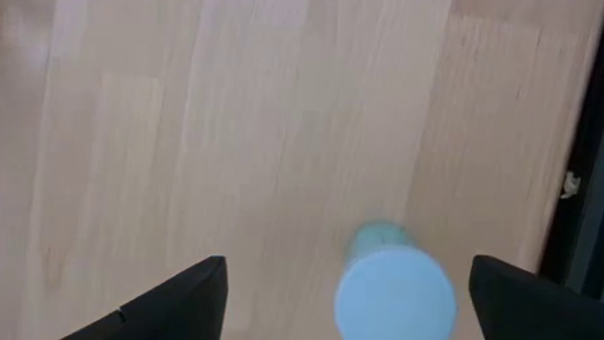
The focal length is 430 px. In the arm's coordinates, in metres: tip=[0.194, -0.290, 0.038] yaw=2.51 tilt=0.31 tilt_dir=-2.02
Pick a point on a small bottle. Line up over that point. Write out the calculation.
Small bottle: pixel (393, 307)
Spot straight below the gripper: (345, 278)
Error right in the picture: about 0.010 m
Error up in the picture: about -0.003 m
Picture right, in the arm's axes = (cos(yaw), sin(yaw)) = (cos(2.51), sin(2.51)) = (-0.807, 0.590)
Picture up, in the arm's axes = (-sin(yaw), cos(yaw)) = (-0.590, -0.807)
Move = error right * picture right + error up * picture up = 0.010 * (-0.807, 0.590) + (-0.003) * (-0.590, -0.807) = (-0.006, 0.008) m
New position = tip + move = (0.194, -0.290) + (-0.006, 0.008) = (0.188, -0.282) m
Length of the move = sqrt((-0.006)^2 + 0.008^2) = 0.010 m
Lined up before the move (within 0.02 m)? 0.010 < 0.02, so yes
